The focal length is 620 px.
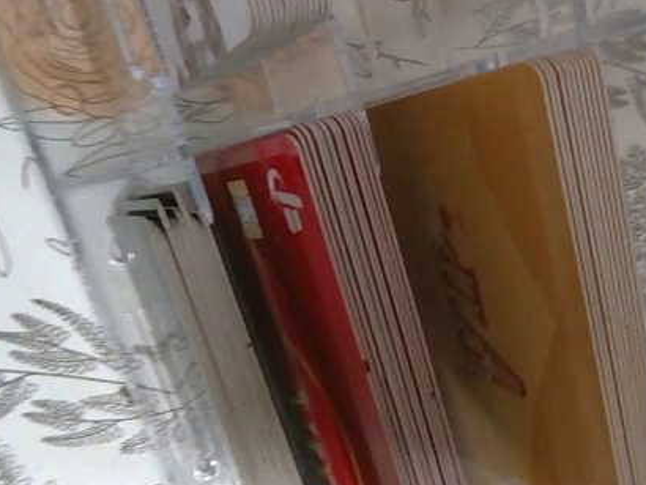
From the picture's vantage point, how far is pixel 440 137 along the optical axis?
96 millimetres

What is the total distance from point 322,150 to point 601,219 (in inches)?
1.55

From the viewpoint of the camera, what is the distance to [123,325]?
0.526 feet

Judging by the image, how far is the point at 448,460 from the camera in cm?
10.0

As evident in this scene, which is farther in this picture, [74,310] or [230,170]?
[74,310]

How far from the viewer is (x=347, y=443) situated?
11.0 cm

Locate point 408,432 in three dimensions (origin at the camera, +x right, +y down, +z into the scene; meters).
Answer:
(0.014, 0.030, 0.096)

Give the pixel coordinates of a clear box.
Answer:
(637, 51)

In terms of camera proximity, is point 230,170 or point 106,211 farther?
point 106,211

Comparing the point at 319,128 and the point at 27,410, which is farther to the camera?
the point at 27,410

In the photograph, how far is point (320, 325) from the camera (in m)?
0.103

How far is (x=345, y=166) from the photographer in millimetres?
91

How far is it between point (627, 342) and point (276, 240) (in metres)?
0.059

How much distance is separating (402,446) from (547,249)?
39 millimetres

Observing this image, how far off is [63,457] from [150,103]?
9.2 centimetres

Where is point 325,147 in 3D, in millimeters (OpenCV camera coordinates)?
(1, -14, 90)

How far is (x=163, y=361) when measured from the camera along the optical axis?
0.536ft

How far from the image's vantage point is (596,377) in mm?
81
